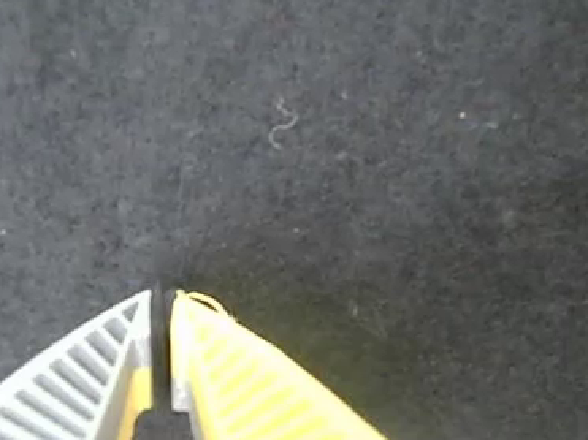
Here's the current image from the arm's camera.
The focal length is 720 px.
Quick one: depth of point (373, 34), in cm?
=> 11.3 cm.
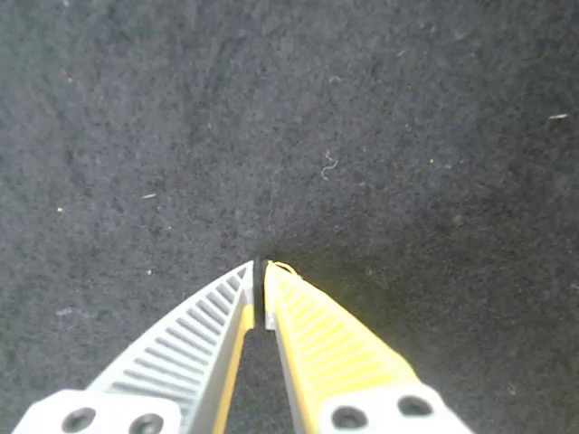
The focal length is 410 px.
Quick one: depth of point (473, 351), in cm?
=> 13.2 cm.
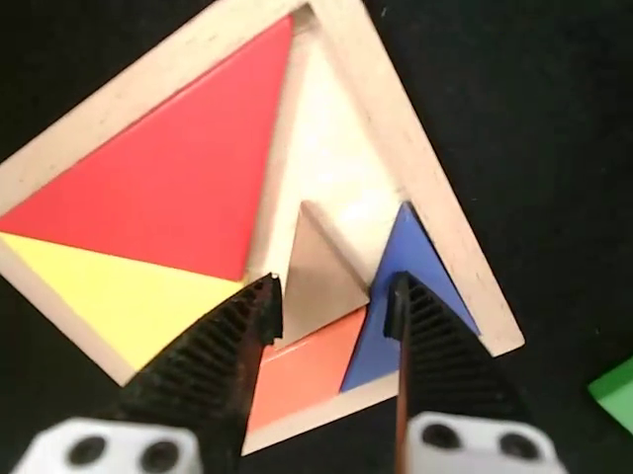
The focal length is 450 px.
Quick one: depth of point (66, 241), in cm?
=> 12.6 cm.
